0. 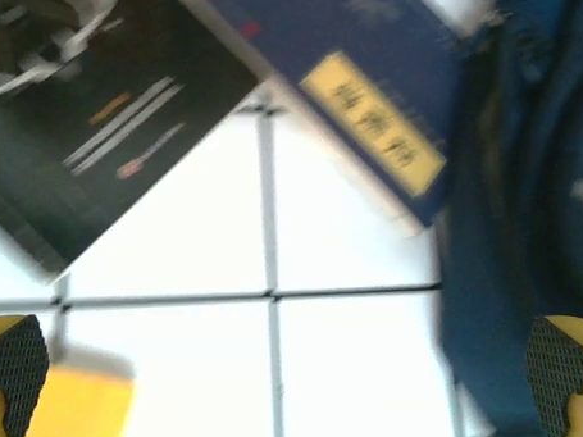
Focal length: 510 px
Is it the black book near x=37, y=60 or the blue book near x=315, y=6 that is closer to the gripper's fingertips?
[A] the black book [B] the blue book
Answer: A
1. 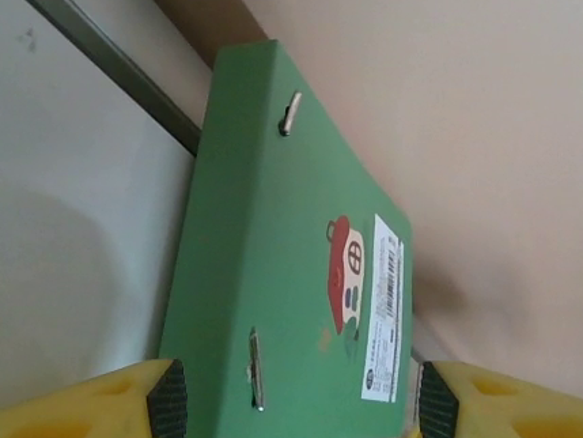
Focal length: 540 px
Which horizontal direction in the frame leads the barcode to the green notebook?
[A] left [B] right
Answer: A
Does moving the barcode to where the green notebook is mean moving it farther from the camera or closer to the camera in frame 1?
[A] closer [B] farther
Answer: A
